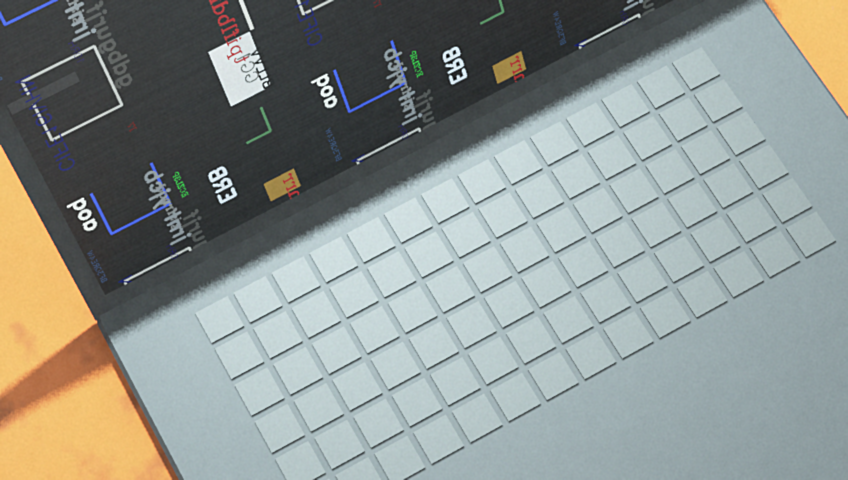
How far is the laptop at (448,232) from where the picture was taken?
84.1 cm
From this vantage point, how far off is the surface at (759,389)?
81.2 cm
I want to know how far the surface at (4,166) is from the camera.
87.2 cm
Estimate how far from the lens the surface at (366,198) is.
84.9 cm
Along the viewing direction, how far away is the surface at (354,232)?
84.2 cm
distance from camera to the surface at (452,306)?
82.8 cm
